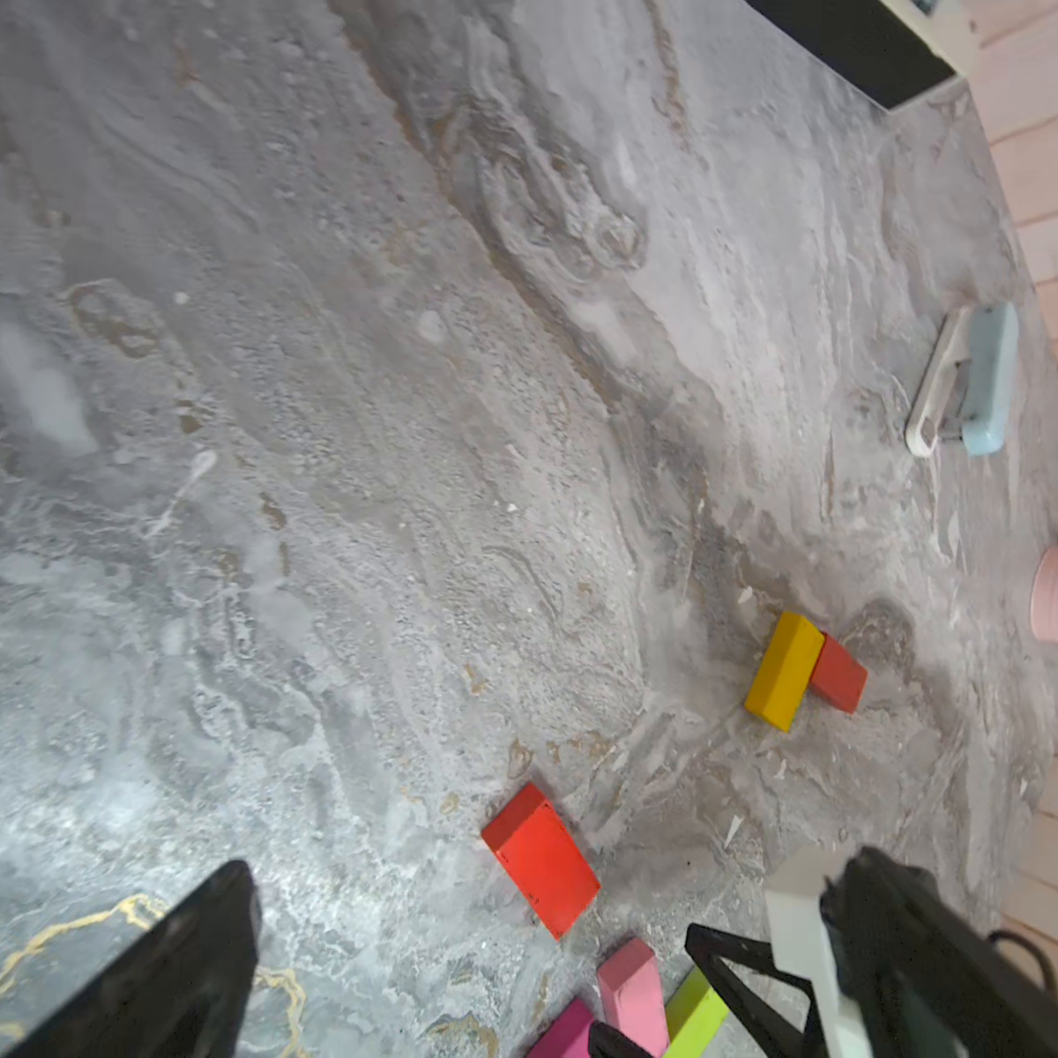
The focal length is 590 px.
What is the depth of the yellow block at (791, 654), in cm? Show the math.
True size ≈ 5.8 cm
Opposite edges: (766, 719), (806, 619)
Size in the image = √((806 - 766)² + (719 - 619)²) = 108 px
Depth = focal length × true size / size in the image = 590 × 5.8 / 108 = 31.7 cm
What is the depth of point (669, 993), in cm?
32.9
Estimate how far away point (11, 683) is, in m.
0.16
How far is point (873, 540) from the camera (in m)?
0.40
